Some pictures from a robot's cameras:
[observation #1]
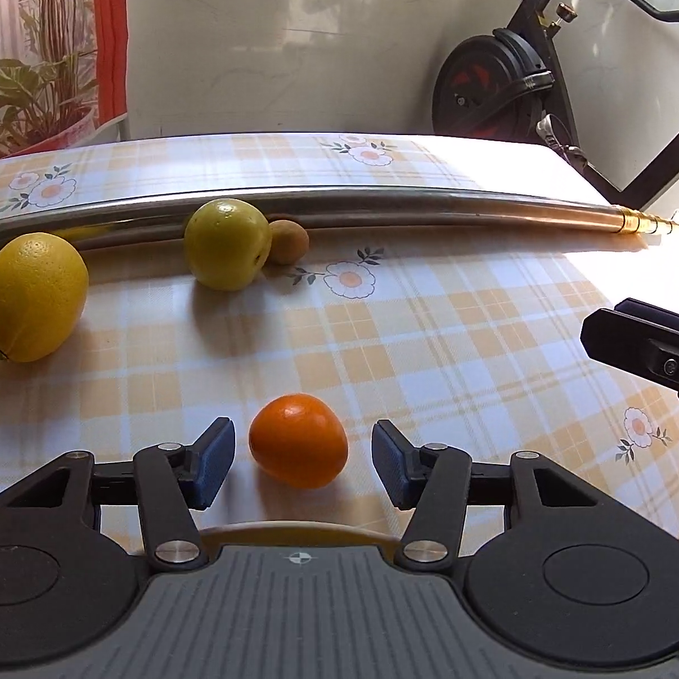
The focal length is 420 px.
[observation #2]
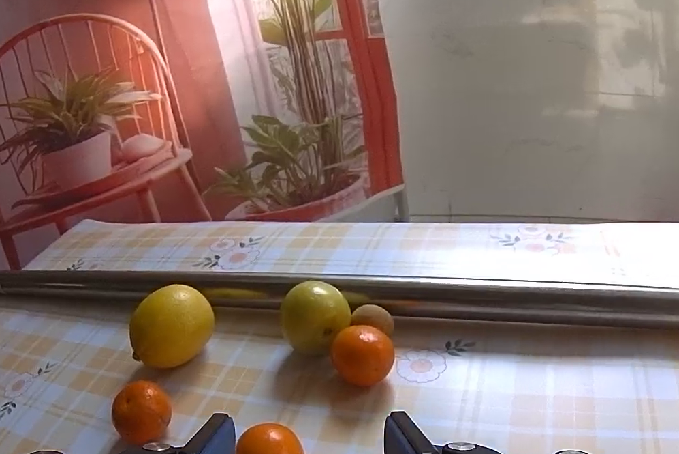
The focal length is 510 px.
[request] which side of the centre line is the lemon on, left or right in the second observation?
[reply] left
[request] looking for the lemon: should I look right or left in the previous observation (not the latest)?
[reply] left
